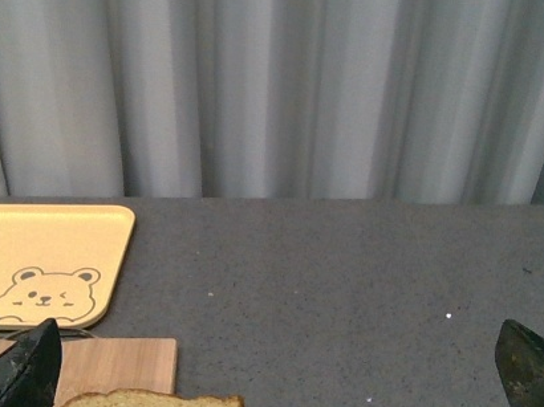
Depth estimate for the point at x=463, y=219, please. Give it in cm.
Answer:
71.7 cm.
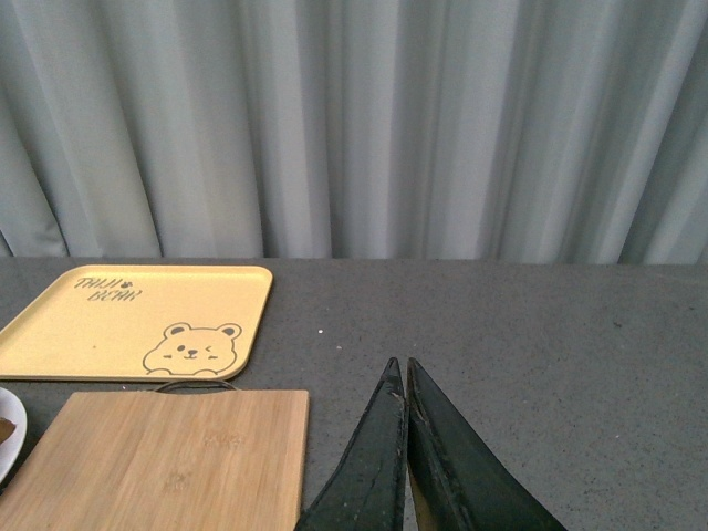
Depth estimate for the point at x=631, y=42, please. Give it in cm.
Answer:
56.0 cm.
